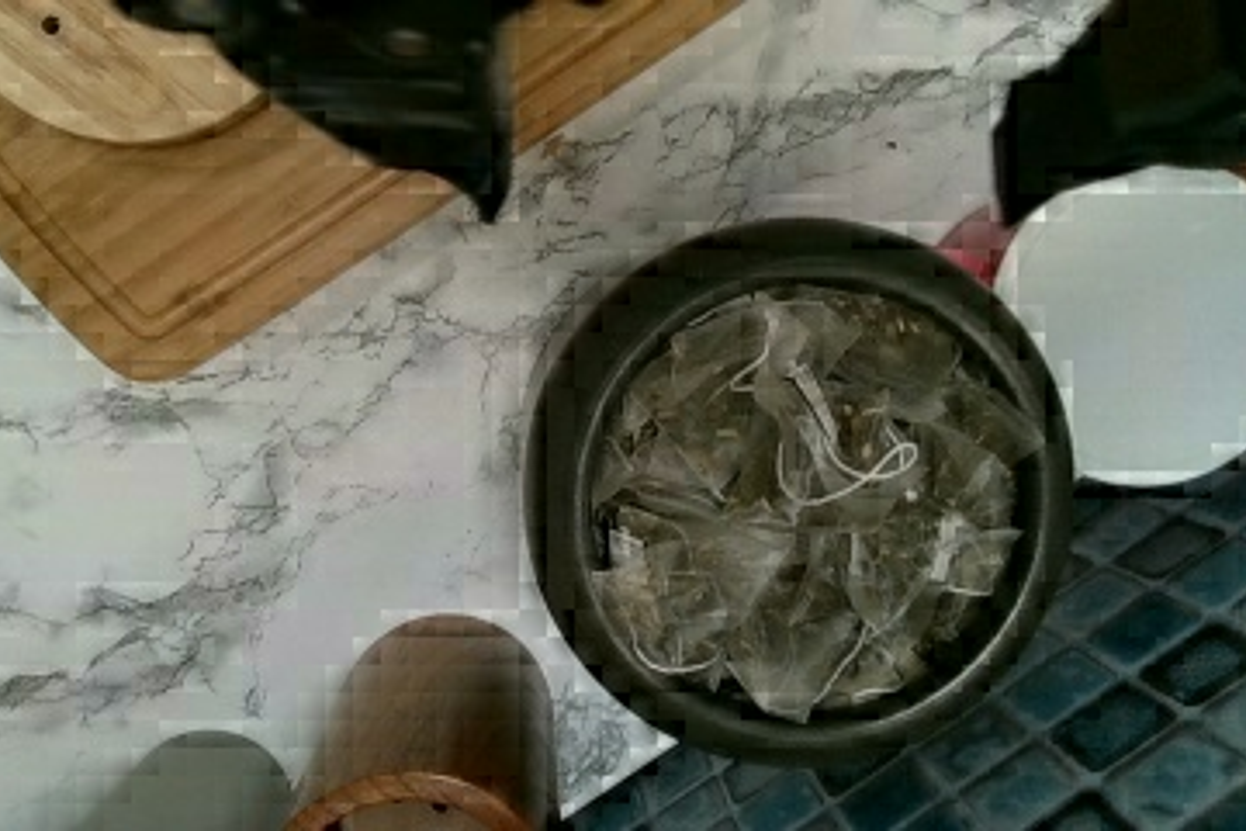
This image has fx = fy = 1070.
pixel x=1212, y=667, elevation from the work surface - 130 mm
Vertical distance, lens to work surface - 436 mm
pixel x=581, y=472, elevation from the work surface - 143 mm
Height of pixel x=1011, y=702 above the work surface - 88 mm
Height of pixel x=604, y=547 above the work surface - 146 mm
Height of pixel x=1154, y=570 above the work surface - 68 mm
